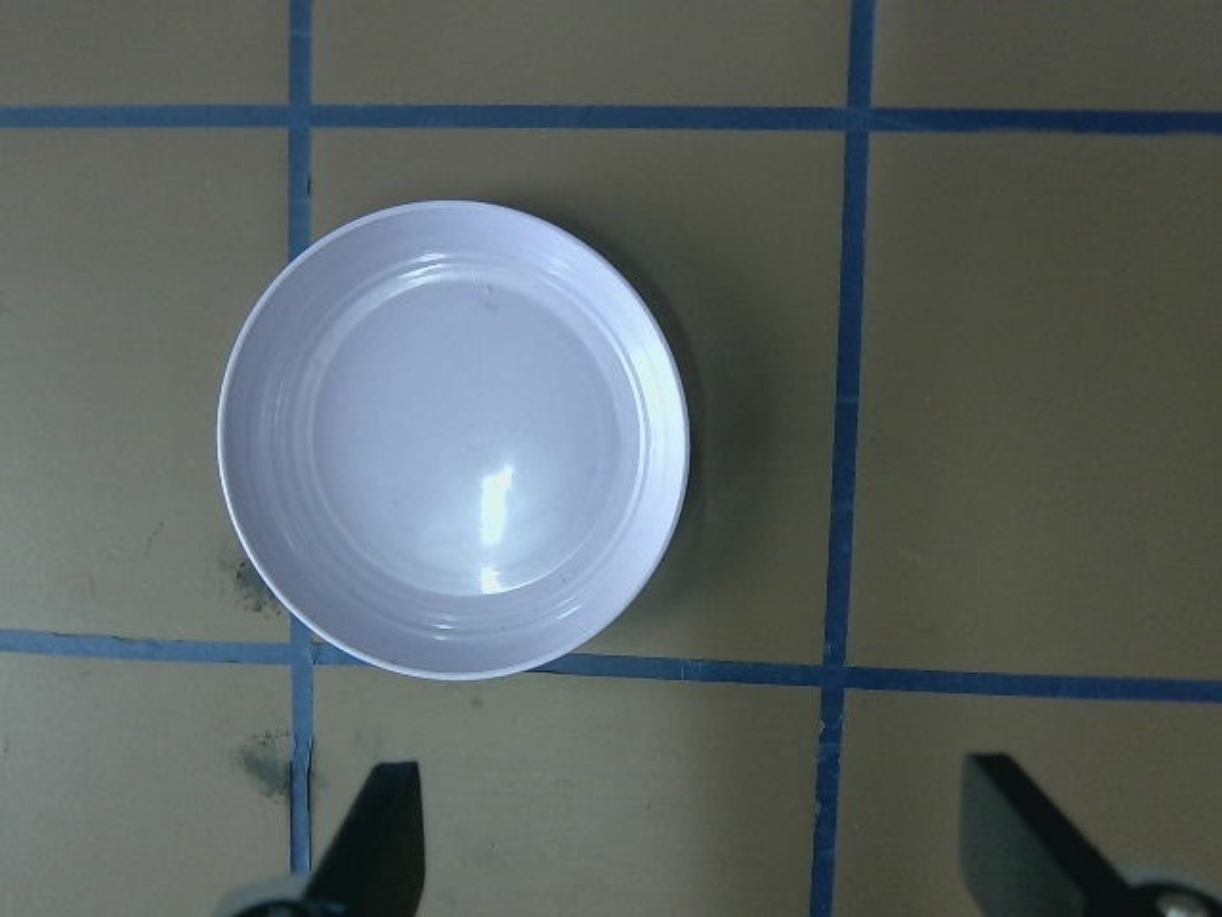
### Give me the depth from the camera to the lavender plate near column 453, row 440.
39.2 centimetres

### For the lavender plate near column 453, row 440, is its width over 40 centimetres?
No

